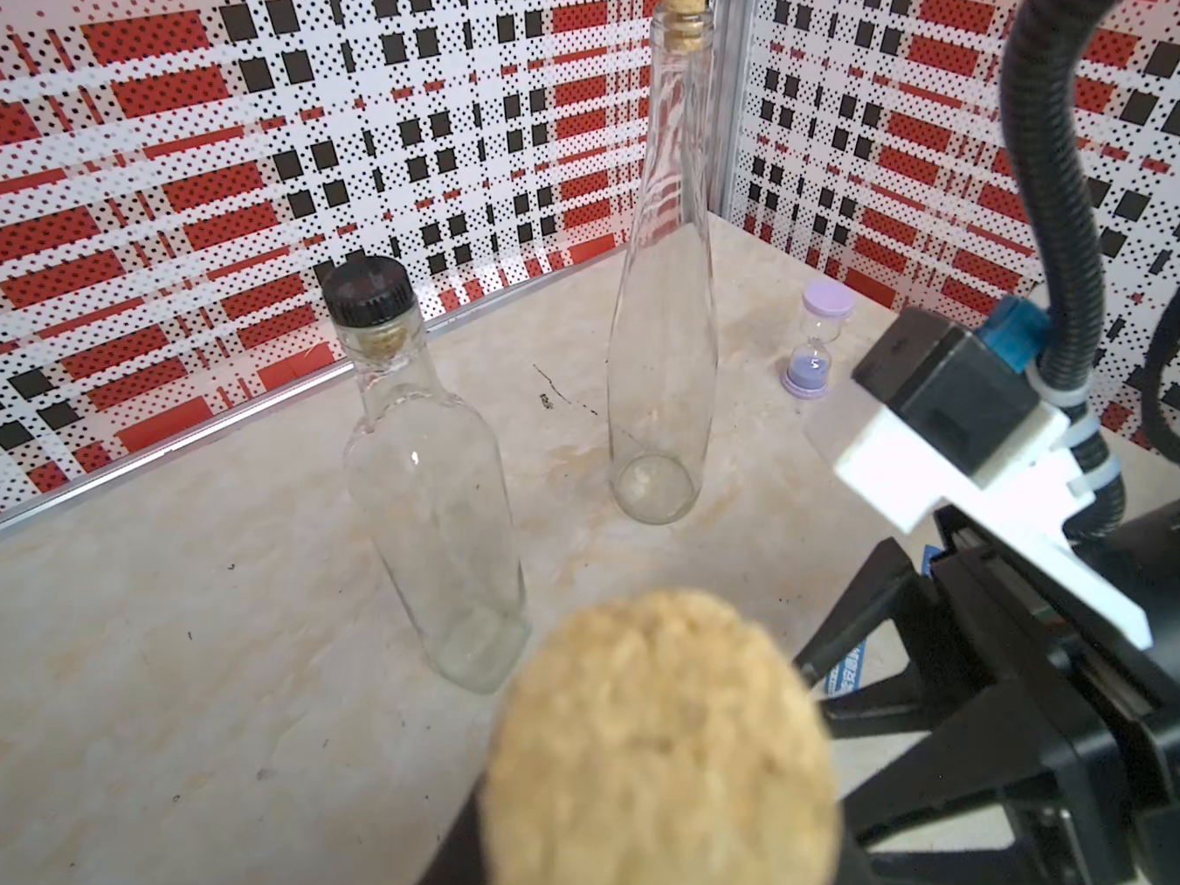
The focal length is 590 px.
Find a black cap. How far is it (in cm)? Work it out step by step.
Position in the image: (367, 289)
Endpoints: (326, 302), (406, 274)
Size in pixels = √((406 - 326)² + (302 - 274)²) = 85 px
Real size ≈ 2.8 cm
Depth = focal length · real size / size in pixels = 590 · 2.8 / 85 = 19.4 cm
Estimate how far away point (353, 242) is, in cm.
57.1
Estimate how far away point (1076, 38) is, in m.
0.085
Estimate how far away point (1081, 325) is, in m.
0.133
